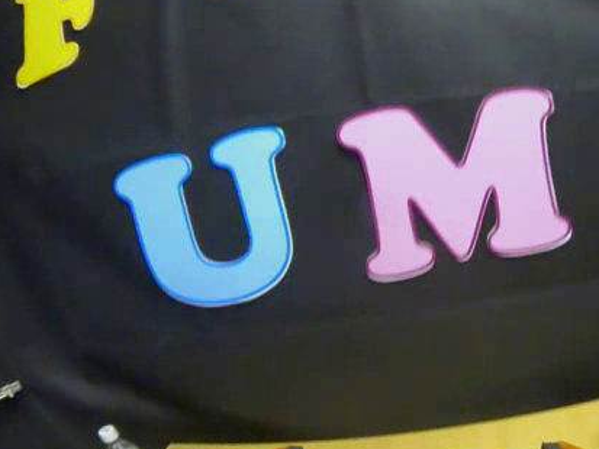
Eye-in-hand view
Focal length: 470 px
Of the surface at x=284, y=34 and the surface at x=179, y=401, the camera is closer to the surface at x=284, y=34.
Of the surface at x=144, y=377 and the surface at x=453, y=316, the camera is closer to the surface at x=453, y=316.
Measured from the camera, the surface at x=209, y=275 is 838 mm away.
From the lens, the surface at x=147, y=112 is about 808 mm away.
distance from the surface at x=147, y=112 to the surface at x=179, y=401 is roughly 654 mm
